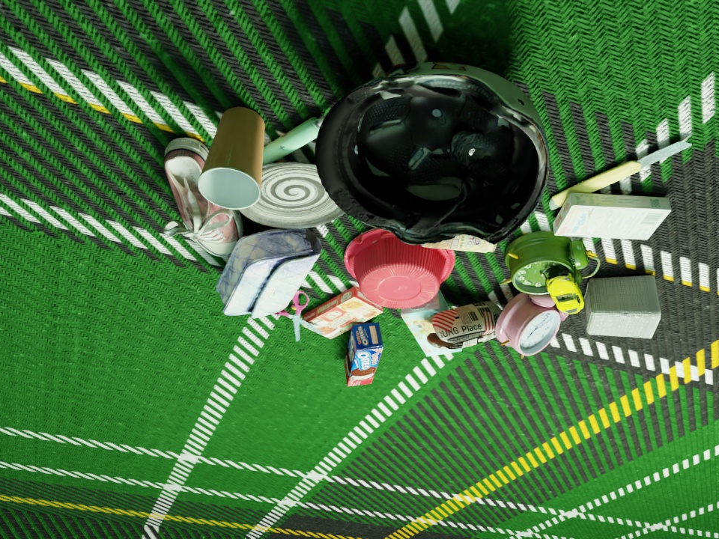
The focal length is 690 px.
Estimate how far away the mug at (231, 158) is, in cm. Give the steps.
Endpoints: (255, 111), (221, 207)
Real size ≈ 13.3 cm
Size in the image = √((255 − 221)² + (207 − 111)²) = 102 px
Depth = focal length × real size ÷ size in the image = 690 × 13.3 ÷ 102 = 90.0 cm
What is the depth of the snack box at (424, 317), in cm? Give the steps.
Endpoints: (425, 304), (449, 354)
Real size ≈ 10.4 cm
Size in the image = √((449 − 425)² + (354 − 304)²) = 55 px
Depth = focal length × real size ÷ size in the image = 690 × 10.4 ÷ 55 = 130.5 cm
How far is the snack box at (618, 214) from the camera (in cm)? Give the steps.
Endpoints: (557, 214), (665, 218)
Real size ≈ 16.6 cm
Size in the image = √((665 − 557)² + (218 − 214)²) = 108 px
Depth = focal length × real size ÷ size in the image = 690 × 16.6 ÷ 108 = 106.1 cm
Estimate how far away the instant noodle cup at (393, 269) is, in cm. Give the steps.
Endpoints: (345, 249), (446, 279)
Real size ≈ 17.8 cm
Size in the image = √((446 − 345)² + (279 − 249)²) = 105 px
Depth = focal length × real size ÷ size in the image = 690 × 17.8 ÷ 105 = 117.0 cm
